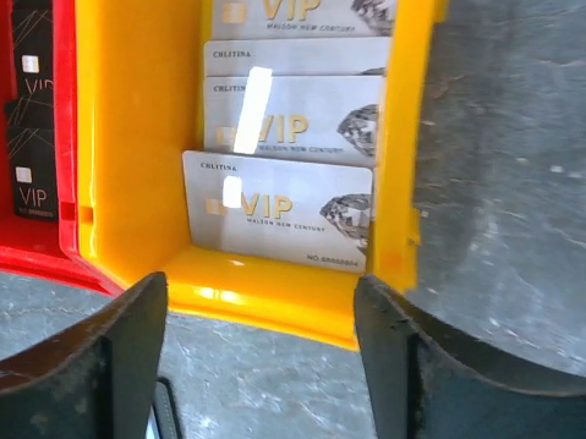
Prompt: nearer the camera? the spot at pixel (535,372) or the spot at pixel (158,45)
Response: Looks like the spot at pixel (535,372).

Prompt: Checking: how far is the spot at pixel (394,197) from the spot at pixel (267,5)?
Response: It comes to 11.3 centimetres.

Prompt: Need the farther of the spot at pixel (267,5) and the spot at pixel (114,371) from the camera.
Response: The spot at pixel (267,5) is further away.

